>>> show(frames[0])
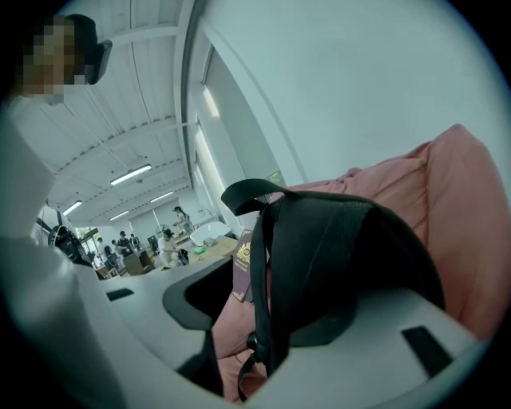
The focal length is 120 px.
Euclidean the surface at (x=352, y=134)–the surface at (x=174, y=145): 3.90 meters
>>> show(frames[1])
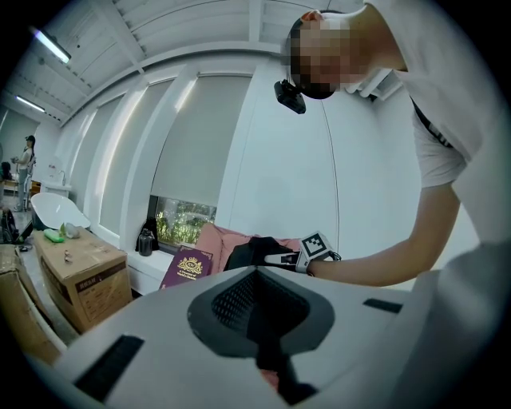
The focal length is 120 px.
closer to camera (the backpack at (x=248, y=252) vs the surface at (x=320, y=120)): The backpack at (x=248, y=252)
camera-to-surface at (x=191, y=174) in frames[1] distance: 0.98 meters
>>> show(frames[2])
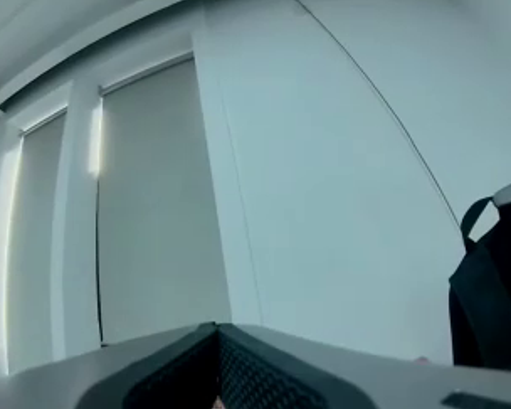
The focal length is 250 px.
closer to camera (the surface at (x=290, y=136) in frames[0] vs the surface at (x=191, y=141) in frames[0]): The surface at (x=290, y=136) in frames[0]
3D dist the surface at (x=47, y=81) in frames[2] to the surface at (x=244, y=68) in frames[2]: 1.63 meters
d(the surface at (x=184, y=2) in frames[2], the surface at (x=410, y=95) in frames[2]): 1.48 meters
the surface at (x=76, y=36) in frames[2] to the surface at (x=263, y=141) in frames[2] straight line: 1.44 meters
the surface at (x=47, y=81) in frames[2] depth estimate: 1.44 meters
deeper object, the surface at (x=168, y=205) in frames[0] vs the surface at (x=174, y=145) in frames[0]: The surface at (x=168, y=205) in frames[0]
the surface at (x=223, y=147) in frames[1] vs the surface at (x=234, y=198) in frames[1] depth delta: 0.23 meters
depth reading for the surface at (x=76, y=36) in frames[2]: 1.17 meters
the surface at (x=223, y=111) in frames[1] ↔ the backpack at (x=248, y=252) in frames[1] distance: 1.30 meters
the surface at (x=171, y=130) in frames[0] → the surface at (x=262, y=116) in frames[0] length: 2.98 meters
